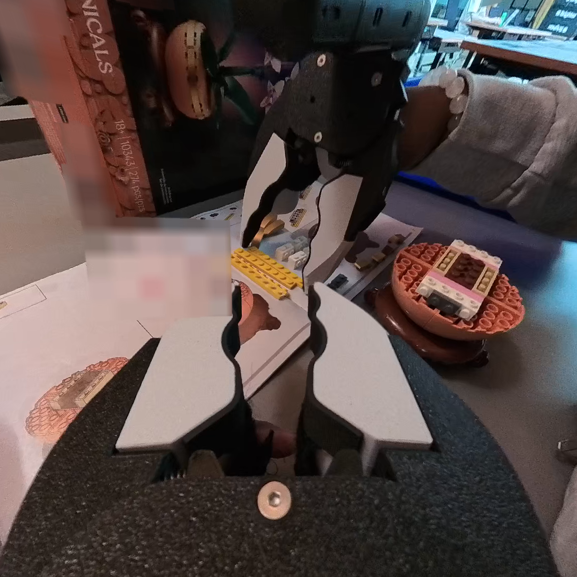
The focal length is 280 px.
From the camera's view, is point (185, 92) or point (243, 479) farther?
point (185, 92)

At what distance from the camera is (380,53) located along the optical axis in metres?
0.167

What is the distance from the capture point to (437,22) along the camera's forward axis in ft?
10.450

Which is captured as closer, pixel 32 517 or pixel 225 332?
pixel 32 517

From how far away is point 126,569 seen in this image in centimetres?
3.8

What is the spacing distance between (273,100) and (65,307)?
28.0 cm

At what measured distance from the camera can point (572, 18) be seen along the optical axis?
4243 mm

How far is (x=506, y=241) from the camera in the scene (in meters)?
0.350

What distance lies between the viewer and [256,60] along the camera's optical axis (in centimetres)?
27.1

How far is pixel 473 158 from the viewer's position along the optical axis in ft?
0.764

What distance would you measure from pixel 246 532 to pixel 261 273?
0.206m

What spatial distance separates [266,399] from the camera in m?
0.167

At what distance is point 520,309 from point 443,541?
0.182m

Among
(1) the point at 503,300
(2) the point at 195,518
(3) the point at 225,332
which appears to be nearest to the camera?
(2) the point at 195,518

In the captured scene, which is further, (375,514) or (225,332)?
(225,332)

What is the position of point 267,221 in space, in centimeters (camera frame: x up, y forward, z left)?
(6.7, 29.2, 2.3)

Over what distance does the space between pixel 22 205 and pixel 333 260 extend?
0.300m

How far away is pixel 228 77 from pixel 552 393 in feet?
1.181

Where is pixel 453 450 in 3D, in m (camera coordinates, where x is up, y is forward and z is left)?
(-0.035, 0.060, -0.035)

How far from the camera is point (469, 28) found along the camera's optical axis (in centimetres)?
439.2

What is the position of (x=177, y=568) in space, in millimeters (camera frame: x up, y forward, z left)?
(-42, 39, 17)

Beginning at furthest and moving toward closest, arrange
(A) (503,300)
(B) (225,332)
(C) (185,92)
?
(C) (185,92) → (A) (503,300) → (B) (225,332)
